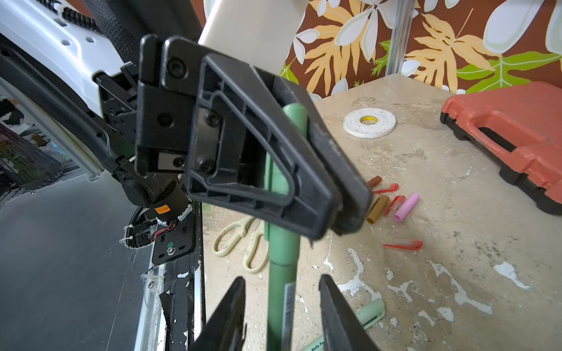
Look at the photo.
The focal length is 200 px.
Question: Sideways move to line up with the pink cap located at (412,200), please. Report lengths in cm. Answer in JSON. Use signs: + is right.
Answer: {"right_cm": 21.5}

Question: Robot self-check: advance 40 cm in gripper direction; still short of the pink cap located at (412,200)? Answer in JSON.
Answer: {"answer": false}

